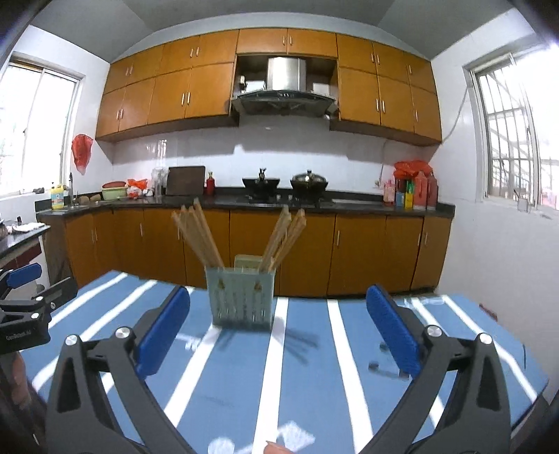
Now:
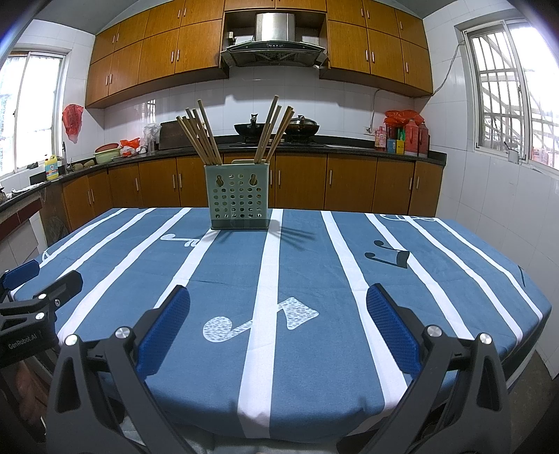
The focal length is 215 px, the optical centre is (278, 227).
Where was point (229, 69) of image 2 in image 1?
[239, 117]
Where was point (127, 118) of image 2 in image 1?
[137, 156]
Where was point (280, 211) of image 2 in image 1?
[285, 303]
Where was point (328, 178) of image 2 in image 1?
[336, 239]
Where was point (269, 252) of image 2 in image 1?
[271, 366]
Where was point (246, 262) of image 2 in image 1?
[247, 378]
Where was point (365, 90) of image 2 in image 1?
[375, 141]
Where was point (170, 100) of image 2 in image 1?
[180, 143]
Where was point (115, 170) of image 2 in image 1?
[120, 212]
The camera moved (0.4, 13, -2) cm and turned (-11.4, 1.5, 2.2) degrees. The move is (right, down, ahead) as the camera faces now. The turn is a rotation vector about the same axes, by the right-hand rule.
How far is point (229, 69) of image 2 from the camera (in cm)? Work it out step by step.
In image 1: (239, 117)
Lens distortion: too large to triangulate
Estimated depth ≈ 165.9 cm
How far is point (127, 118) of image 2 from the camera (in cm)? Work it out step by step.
In image 1: (137, 156)
Lens distortion: too large to triangulate
Estimated depth ≈ 177.2 cm
